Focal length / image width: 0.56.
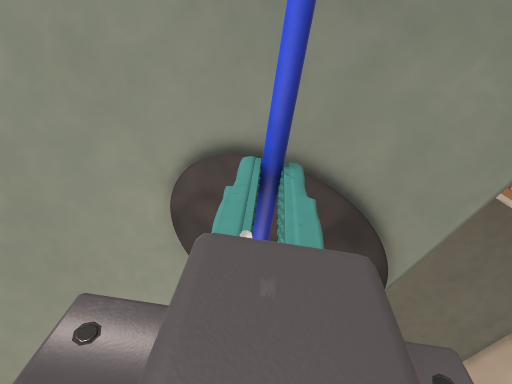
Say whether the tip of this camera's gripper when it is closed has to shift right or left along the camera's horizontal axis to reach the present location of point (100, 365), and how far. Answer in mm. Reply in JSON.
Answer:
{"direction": "left", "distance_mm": 35}

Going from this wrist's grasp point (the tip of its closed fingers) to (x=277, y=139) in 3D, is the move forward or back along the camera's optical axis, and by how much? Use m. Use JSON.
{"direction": "back", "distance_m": 0.022}

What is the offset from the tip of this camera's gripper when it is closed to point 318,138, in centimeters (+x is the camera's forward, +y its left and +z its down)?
(12.5, -5.4, -4.2)

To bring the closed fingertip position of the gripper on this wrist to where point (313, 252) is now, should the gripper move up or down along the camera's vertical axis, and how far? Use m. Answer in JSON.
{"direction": "down", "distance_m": 0.021}

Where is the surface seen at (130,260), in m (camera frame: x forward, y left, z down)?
(0.393, 0.167, 0.091)

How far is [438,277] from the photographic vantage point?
1362 mm

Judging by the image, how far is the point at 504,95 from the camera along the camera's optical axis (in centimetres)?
26.2

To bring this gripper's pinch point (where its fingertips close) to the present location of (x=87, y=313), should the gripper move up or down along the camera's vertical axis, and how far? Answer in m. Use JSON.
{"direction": "down", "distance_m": 0.035}

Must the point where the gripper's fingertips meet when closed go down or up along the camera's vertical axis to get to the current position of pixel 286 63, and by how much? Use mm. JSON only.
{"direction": "up", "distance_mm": 45}

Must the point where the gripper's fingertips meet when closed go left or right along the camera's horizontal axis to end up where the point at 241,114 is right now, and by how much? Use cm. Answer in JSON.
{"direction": "left", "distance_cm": 2.2}

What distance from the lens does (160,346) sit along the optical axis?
33 mm

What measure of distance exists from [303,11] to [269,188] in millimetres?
82

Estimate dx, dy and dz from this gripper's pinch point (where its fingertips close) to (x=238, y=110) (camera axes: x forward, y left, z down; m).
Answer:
(0.118, 0.025, -0.068)

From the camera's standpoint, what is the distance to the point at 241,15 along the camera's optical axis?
24.7cm

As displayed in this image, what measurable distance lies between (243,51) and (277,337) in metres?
0.266

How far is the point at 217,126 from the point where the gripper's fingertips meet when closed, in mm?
146

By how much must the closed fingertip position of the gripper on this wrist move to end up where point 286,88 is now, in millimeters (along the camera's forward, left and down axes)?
(-35, -6, -36)

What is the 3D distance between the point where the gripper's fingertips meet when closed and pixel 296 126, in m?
0.136

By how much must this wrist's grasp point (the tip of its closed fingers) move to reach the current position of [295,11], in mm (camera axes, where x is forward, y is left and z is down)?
(-49, -8, -62)
